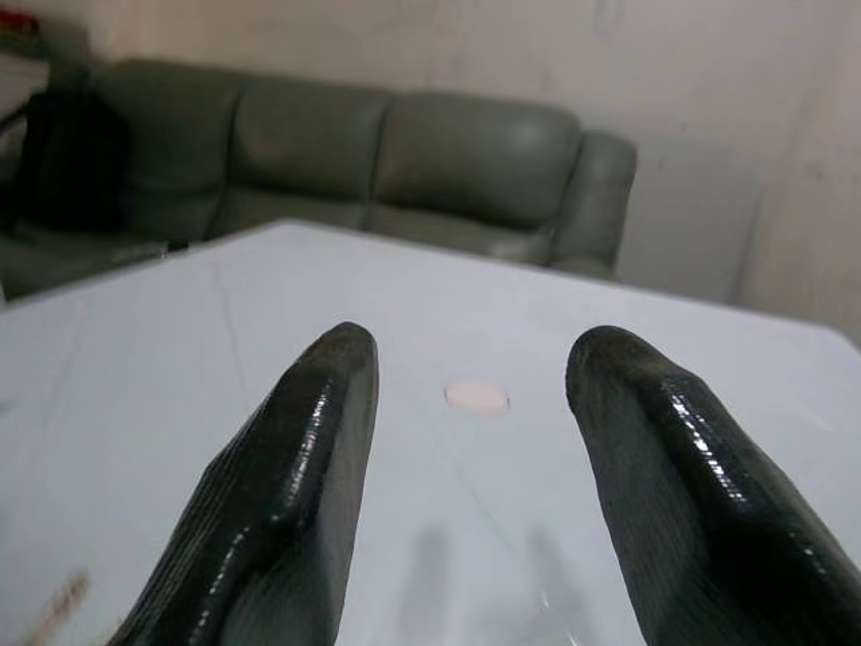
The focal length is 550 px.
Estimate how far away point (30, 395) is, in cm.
32.8
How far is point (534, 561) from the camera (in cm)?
25.6
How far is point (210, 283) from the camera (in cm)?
55.7
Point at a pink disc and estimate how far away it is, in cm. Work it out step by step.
Location: (474, 396)
Endpoints: (442, 393), (509, 401)
Size in the image = sqrt((509 - 442)^2 + (401 - 393)^2) = 67 px
Physical size ≈ 4.9 cm
Distance = focal length * physical size / size in the image = 550 * 4.9 / 67 = 40.2 cm
